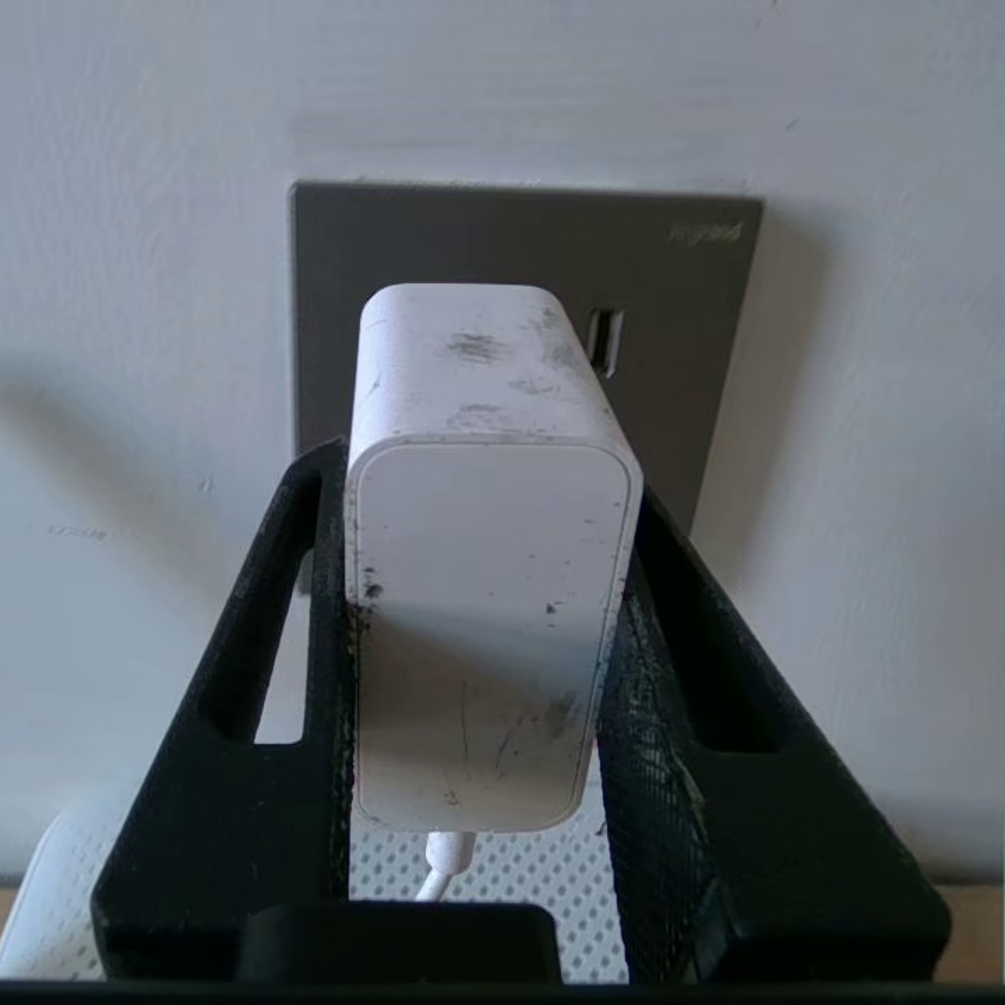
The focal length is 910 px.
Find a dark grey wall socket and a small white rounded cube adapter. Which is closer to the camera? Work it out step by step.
Dark grey wall socket: pixel (635, 256), depth ≈ 17.0 cm
Small white rounded cube adapter: pixel (492, 465), depth ≈ 9.2 cm
Depths: 9.2 < 17.0
Answer: small white rounded cube adapter
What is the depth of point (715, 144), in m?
0.171
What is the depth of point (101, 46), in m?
0.165
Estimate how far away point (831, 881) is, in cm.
6.8
